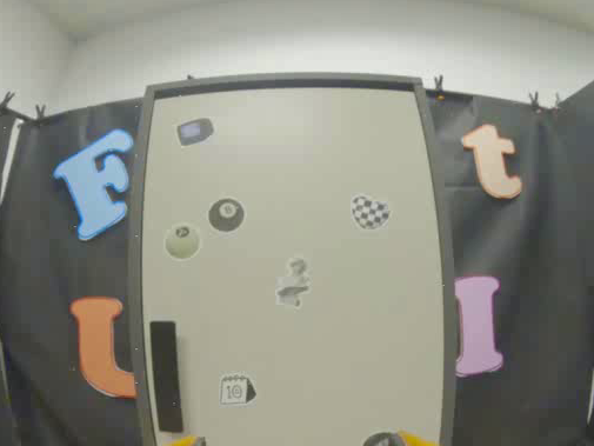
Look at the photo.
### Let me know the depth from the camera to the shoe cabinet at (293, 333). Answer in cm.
42 cm.

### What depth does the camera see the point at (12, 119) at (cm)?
118 cm.

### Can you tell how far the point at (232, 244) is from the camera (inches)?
18 in.

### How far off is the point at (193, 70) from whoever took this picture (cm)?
180 cm.

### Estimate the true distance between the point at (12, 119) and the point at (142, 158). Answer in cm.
122 cm.

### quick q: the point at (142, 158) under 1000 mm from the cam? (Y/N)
Y.

